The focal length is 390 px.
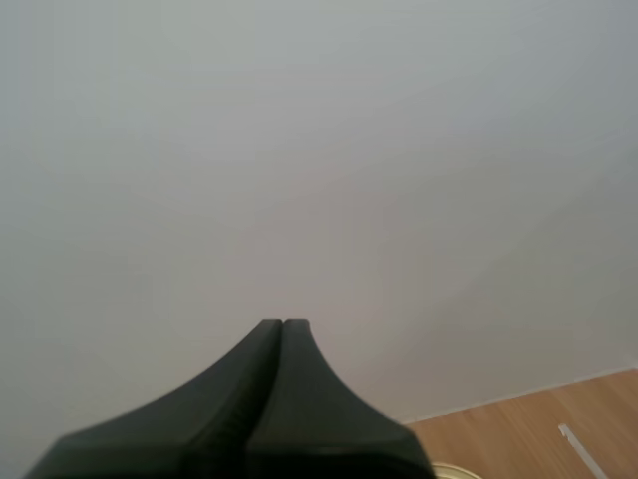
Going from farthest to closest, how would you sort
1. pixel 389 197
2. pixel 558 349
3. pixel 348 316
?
pixel 558 349 > pixel 348 316 > pixel 389 197

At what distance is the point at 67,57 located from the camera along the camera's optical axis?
0.304 metres

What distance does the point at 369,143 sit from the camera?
1.194ft

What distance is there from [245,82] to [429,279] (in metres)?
0.289

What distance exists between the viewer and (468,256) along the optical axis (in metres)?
0.443

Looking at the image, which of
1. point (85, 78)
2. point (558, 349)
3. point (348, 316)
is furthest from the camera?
point (558, 349)

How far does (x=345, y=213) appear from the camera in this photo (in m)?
0.397

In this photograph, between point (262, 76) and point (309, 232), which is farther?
point (309, 232)

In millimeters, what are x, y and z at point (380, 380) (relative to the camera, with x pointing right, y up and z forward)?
(74, -194, 527)

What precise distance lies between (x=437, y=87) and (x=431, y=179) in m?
0.088

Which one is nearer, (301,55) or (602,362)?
(301,55)

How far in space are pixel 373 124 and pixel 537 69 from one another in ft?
0.517

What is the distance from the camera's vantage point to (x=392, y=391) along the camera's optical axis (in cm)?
54.1

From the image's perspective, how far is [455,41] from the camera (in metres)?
0.330

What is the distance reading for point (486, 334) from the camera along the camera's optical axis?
1.672 feet

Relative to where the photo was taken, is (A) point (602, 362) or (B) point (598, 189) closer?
(B) point (598, 189)

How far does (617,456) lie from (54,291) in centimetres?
69.1

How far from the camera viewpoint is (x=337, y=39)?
31.9cm

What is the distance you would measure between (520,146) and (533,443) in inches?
15.75

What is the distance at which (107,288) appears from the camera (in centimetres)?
40.7

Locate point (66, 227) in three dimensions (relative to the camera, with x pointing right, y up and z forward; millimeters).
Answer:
(-249, 11, 369)

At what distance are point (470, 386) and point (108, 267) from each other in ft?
1.629

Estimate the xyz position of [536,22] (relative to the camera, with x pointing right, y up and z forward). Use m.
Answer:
(0.182, 0.187, 0.331)
